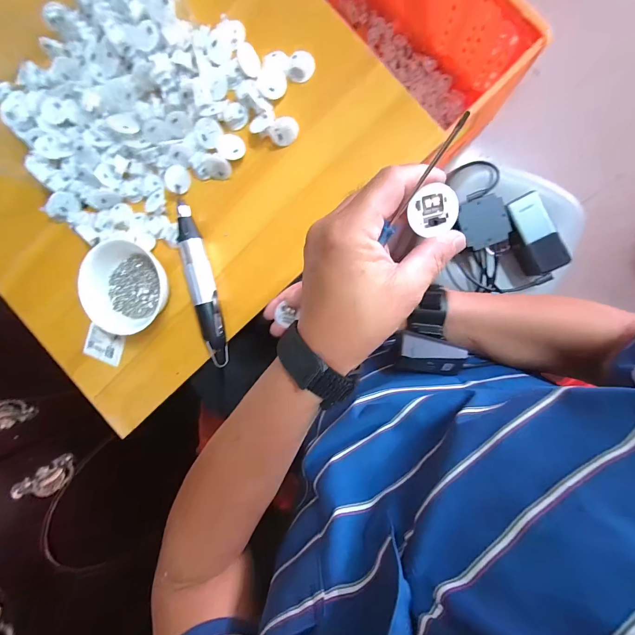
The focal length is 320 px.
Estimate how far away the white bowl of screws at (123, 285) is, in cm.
41.7
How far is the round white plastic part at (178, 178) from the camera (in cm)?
40.9
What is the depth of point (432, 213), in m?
0.203
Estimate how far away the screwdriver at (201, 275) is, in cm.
41.6
